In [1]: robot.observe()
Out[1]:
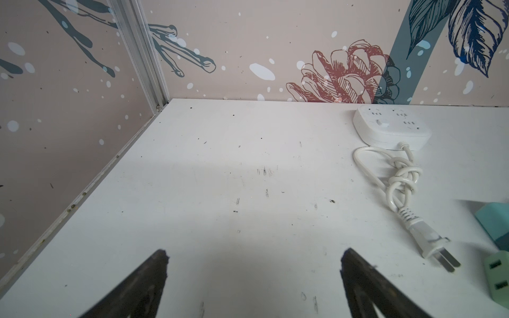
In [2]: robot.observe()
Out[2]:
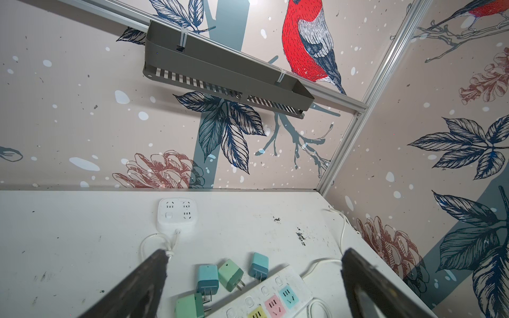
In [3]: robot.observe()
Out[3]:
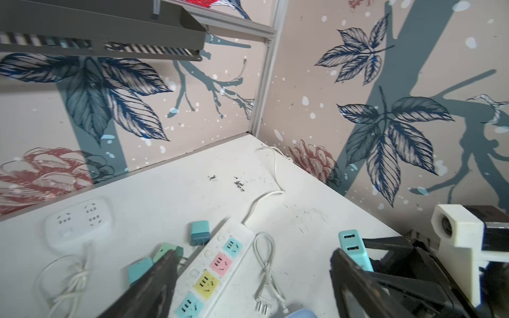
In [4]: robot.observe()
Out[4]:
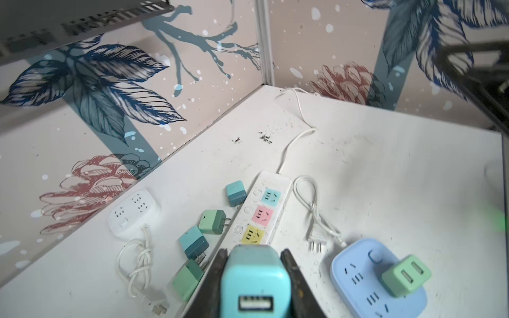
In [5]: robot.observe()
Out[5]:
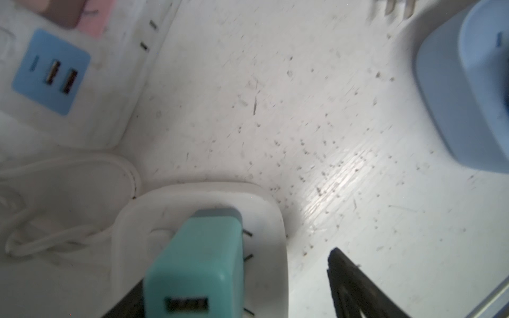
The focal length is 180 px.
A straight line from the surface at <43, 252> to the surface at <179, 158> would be five inches long.
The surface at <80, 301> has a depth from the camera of five inches.
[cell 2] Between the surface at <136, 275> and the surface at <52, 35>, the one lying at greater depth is the surface at <52, 35>.
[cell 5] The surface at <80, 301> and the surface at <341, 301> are seven inches apart.
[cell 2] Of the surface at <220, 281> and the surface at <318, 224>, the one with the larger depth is the surface at <318, 224>.
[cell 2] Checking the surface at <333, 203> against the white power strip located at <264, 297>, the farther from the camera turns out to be the surface at <333, 203>.
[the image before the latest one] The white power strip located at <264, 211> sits fourteen inches from the camera.
